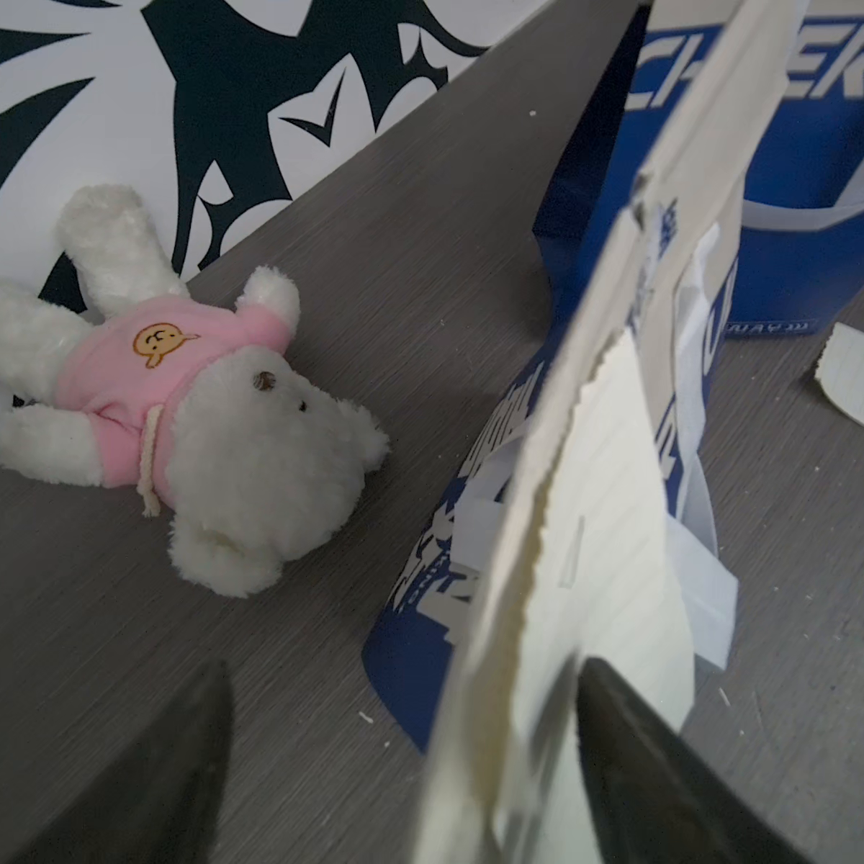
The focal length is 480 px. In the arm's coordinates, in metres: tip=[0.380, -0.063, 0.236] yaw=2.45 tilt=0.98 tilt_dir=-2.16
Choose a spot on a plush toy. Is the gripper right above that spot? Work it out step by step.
Plush toy: at (171, 376)
Where the gripper would land: (452, 696)
Gap right in the image ≈ -0.151 m
Gap up in the image ≈ 0.157 m
Image right, in the arm's axes = (cos(yaw), sin(yaw)) = (cos(2.45), sin(2.45)) = (-0.770, 0.638)
Image up, in the arm's axes = (-sin(yaw), cos(yaw)) = (-0.638, -0.770)
Move = gap right × image right + gap up × image up = -0.151 × (-0.770, 0.638) + 0.157 × (-0.638, -0.770) = (0.016, -0.217) m
Goal = tip + move = (0.380, -0.063) + (0.016, -0.217) = (0.396, -0.280) m
Length of the move = √(0.016² + (-0.217)²) = 0.218 m
Lined up (within 0.02 m)? 0.218 ≥ 0.02, so no
